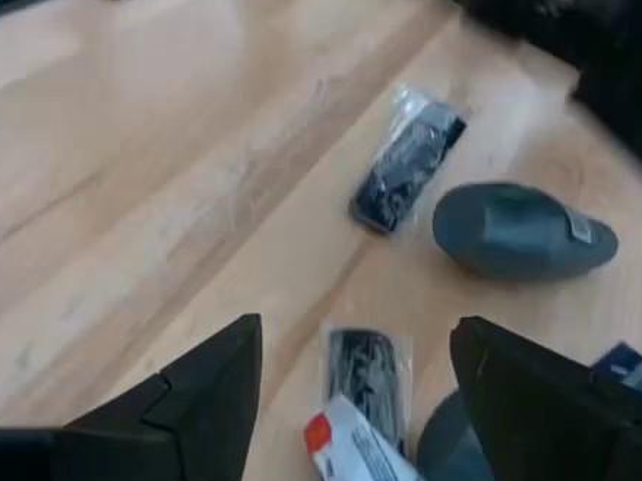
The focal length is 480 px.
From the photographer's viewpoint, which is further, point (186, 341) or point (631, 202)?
point (631, 202)

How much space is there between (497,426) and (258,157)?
186 millimetres

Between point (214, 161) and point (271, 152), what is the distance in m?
0.031

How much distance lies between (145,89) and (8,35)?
76 mm

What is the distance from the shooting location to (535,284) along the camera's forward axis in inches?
9.60

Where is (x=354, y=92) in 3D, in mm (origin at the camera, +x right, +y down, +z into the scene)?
(21, -92, 301)

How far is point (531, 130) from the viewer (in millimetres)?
334

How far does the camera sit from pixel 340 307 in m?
0.202

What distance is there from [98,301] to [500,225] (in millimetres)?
165

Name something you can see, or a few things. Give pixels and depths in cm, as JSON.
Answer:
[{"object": "red-marked tube", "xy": [359, 461], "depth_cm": 13.8}, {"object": "dark sachet", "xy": [407, 158], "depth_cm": 27.3}, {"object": "grey bottle", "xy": [519, 231], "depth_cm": 20.9}, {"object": "small sachet", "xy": [363, 369], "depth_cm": 17.8}]

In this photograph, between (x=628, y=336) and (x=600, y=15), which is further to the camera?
(x=628, y=336)

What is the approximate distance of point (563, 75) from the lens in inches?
15.80

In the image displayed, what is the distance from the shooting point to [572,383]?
2.82 inches

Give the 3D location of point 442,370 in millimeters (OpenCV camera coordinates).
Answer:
(50, 54, 198)

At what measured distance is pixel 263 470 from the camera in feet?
0.509

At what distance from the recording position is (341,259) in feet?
0.716

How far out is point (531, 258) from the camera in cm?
21.4

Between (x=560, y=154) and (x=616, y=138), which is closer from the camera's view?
(x=616, y=138)
